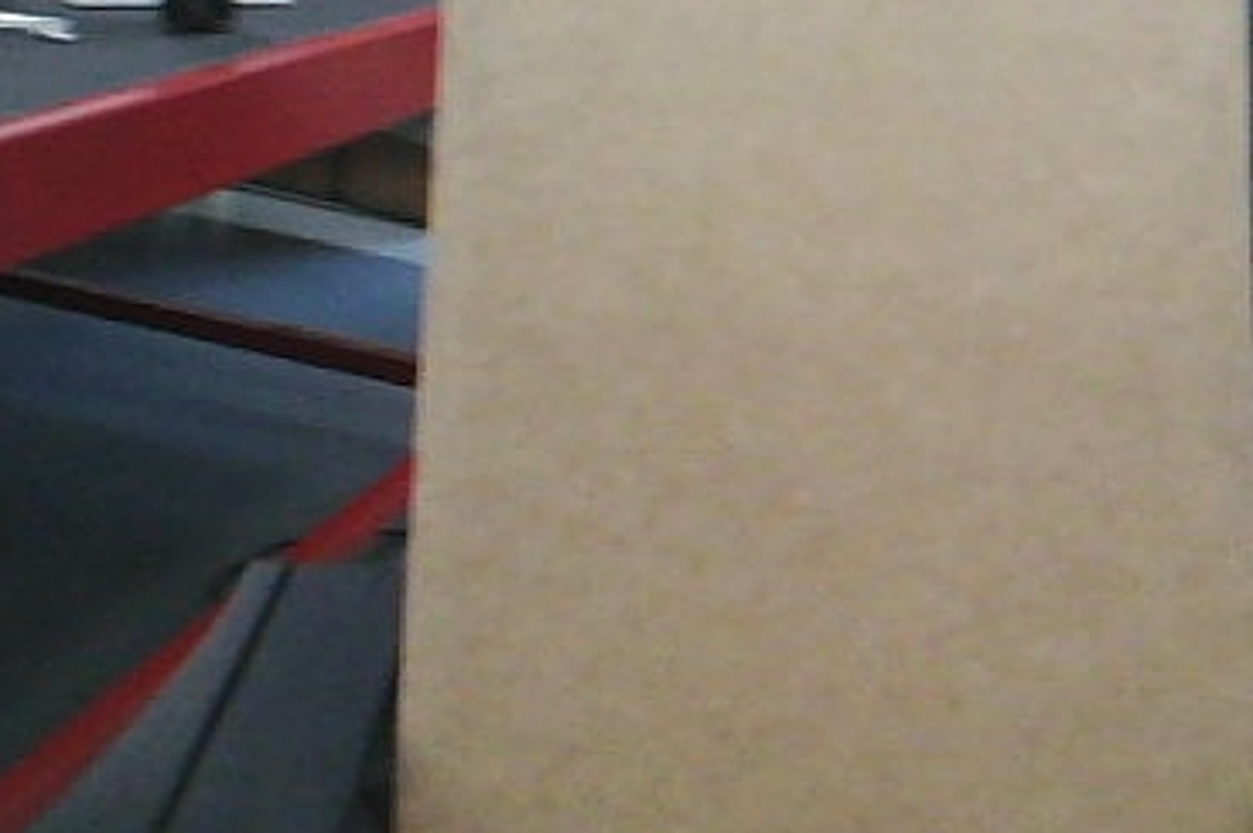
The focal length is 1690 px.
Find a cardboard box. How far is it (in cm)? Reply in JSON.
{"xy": [834, 128], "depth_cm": 9.3}
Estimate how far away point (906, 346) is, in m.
0.092
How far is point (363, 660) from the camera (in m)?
0.091
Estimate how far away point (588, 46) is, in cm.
9.3
